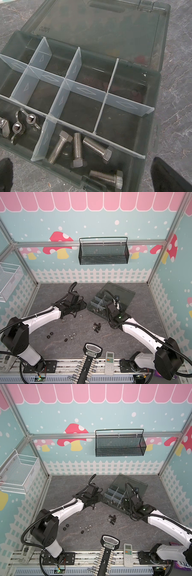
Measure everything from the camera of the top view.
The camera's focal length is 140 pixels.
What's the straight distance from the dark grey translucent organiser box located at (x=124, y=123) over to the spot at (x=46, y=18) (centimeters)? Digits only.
30
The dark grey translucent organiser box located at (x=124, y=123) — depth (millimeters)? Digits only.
269
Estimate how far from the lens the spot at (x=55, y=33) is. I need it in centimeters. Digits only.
33
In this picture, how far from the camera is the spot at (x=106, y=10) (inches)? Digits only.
14
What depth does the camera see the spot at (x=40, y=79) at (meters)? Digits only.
0.29
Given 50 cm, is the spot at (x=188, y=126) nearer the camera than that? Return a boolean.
true
